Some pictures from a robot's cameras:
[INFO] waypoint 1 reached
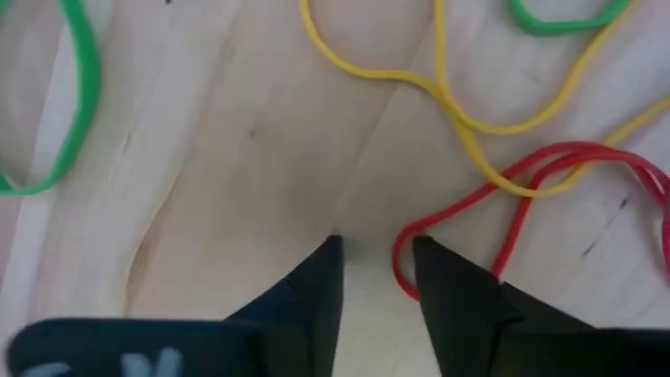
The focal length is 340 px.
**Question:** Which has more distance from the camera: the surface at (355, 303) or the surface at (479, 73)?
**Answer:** Between the surface at (479, 73) and the surface at (355, 303), the greater distance from the camera belongs to the surface at (355, 303).

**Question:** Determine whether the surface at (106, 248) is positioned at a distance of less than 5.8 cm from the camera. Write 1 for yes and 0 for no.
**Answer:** 0

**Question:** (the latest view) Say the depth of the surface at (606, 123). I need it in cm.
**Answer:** The camera sees the surface at (606, 123) at a depth of 8.1 cm.

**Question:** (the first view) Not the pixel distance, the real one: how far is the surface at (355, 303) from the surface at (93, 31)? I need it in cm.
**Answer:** The vector from the surface at (355, 303) to the surface at (93, 31) has a length of 10.0 cm.

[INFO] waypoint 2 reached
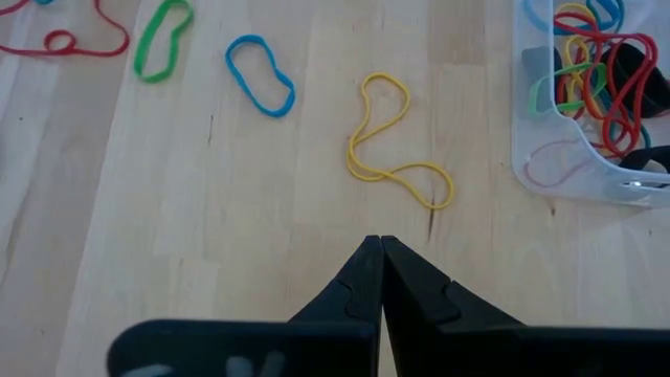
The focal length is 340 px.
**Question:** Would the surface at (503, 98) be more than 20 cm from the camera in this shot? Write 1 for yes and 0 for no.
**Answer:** 1

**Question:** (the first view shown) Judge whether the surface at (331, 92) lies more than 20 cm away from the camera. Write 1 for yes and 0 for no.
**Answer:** 0

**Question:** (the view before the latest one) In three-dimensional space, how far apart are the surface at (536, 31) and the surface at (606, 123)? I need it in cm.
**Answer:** The surface at (536, 31) and the surface at (606, 123) are 2.8 cm apart.

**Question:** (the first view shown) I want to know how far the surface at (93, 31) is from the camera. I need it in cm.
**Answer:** The camera sees the surface at (93, 31) at a depth of 8.4 cm.

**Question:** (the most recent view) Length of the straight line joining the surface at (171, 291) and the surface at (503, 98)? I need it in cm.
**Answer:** As the crow flies, the surface at (171, 291) to the surface at (503, 98) is 27.5 cm.

